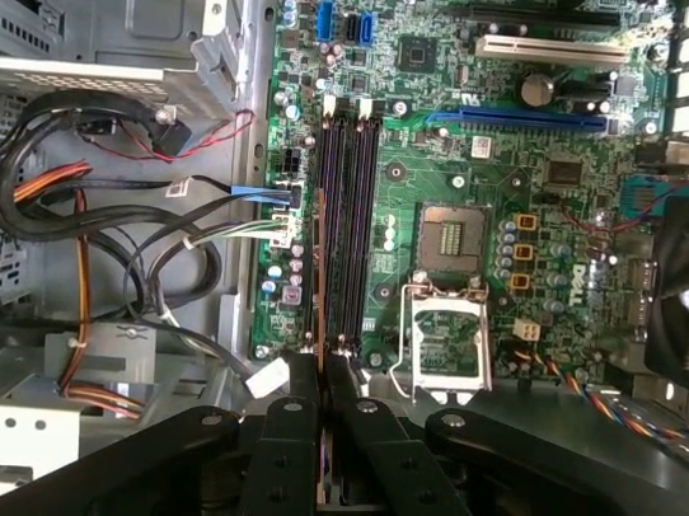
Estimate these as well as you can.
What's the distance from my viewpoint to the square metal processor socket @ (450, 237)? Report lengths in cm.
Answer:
About 31.1 cm.
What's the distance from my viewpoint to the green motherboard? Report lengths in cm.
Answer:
About 30.6 cm.
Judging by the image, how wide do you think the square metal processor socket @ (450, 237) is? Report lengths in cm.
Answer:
My estimate is 4.0 cm.
